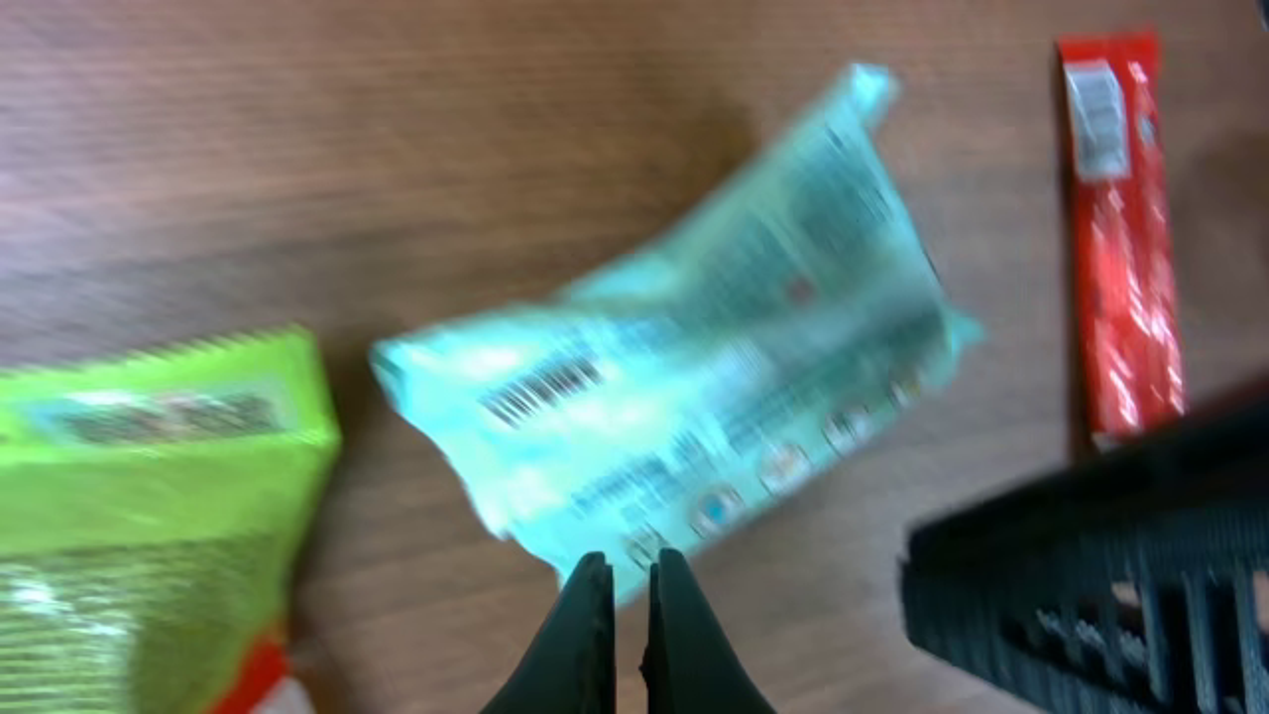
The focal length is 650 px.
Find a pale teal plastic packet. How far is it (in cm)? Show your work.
Pixel: (692, 377)
Endpoints: (467, 495), (915, 232)
Size in the image = √((915 − 467)² + (495 − 232)²) = 519 px
Real size ≈ 11.5 cm
Distance = focal length × real size / size in the image = 650 × 11.5 / 519 = 14.4 cm
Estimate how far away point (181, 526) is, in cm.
11.5
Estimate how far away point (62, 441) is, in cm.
11.2
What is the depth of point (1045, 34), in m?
0.191
